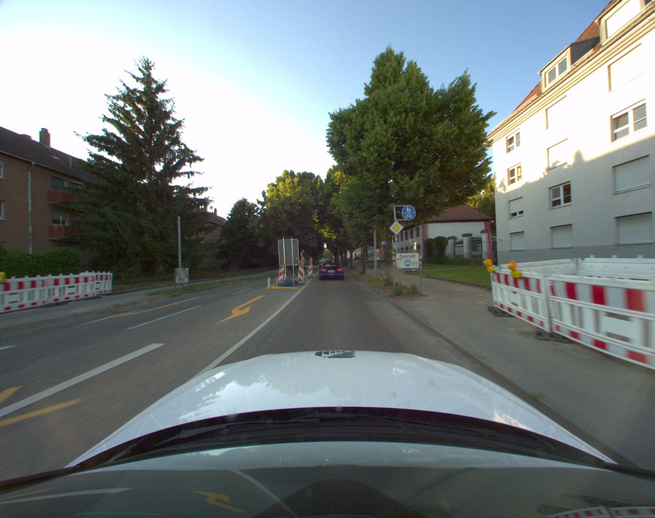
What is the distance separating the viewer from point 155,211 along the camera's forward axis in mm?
21131

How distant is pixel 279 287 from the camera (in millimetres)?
13807

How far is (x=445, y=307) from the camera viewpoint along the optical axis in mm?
6893

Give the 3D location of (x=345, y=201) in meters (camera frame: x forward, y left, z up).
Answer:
(12.33, -0.66, 2.77)

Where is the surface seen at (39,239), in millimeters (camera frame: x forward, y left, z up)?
(18544, 22126, 1348)

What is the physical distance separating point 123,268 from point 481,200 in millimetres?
57767

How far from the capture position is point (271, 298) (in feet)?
32.9

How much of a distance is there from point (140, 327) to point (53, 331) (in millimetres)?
2069

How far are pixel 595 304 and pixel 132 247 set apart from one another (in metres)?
23.0

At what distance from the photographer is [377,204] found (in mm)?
10924

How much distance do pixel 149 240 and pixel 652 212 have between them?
2887cm

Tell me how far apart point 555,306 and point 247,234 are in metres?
41.0

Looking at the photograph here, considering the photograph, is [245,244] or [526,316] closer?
[526,316]

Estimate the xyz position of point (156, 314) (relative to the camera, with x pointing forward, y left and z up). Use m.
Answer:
(7.37, 5.28, -1.69)

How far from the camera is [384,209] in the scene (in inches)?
411

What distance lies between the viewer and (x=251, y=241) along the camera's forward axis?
4100cm

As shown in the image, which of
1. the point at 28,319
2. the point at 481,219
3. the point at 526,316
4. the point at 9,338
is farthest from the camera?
the point at 481,219

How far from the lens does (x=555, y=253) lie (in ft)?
54.7

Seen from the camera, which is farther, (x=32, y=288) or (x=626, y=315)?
(x=32, y=288)

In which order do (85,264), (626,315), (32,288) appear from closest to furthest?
(626,315), (32,288), (85,264)

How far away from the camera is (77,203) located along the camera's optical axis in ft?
63.3

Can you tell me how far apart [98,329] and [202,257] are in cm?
1648

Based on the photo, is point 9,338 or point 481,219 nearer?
point 9,338
